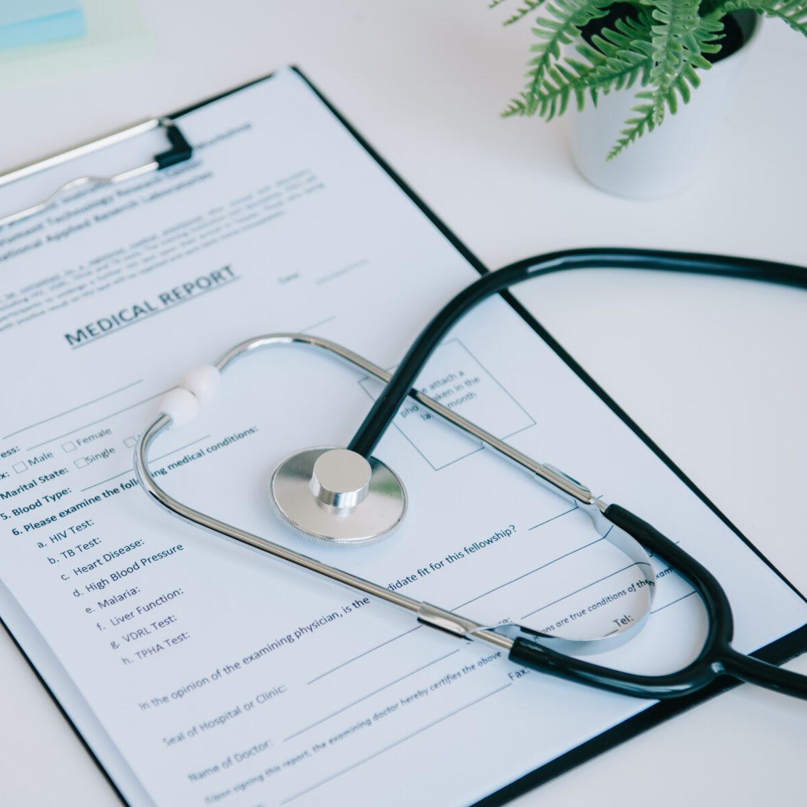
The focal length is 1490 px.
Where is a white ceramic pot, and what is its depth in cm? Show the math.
Pixel: (666, 140)
Opposite edges: (588, 180), (758, 32)
Apparent span = √((758 − 588)² + (180 − 32)²) = 225 px
Actual span ≈ 9.1 cm
Distance from the camera = focal length × actual span / apparent span = 1490 × 9.1 / 225 = 60.3 cm
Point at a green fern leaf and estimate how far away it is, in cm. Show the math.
Pixel: (594, 69)
Opposite edges: (502, 116), (649, 32)
Apparent span = √((649 − 502)² + (116 − 32)²) = 169 px
Actual span ≈ 6.3 cm
Distance from the camera = focal length × actual span / apparent span = 1490 × 6.3 / 169 = 55.5 cm
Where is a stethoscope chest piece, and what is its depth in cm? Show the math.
Pixel: (337, 496)
Opposite edges: (270, 483), (404, 509)
Apparent span = √((404 − 270)² + (509 − 483)²) = 136 px
Actual span ≈ 4.8 cm
Distance from the camera = focal length × actual span / apparent span = 1490 × 4.8 / 136 = 52.6 cm
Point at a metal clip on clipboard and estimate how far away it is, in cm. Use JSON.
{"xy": [48, 162], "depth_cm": 62.5}
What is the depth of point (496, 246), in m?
0.610
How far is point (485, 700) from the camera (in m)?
0.490
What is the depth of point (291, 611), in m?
0.505
